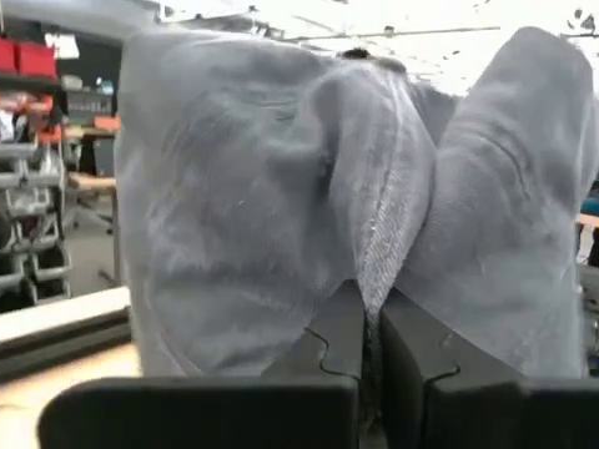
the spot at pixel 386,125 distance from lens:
11 cm
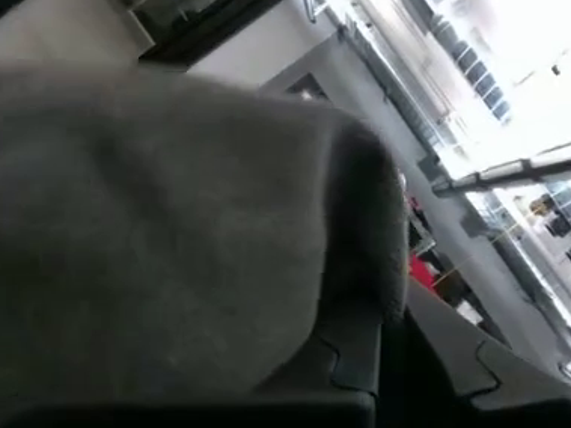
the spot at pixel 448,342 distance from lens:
7 cm
